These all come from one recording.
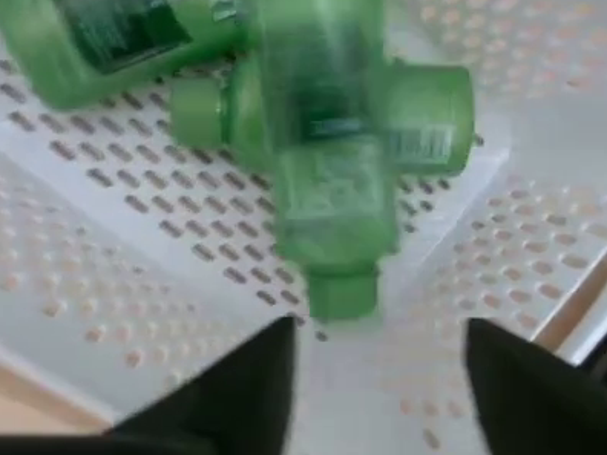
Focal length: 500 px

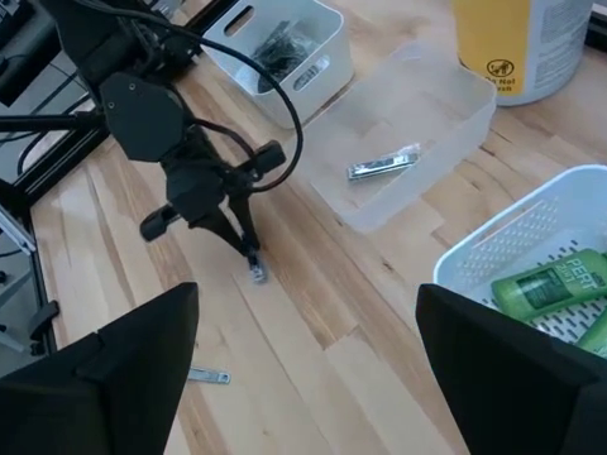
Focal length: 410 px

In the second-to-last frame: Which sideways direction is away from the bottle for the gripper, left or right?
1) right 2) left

1

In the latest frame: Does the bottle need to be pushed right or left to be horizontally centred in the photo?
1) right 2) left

2

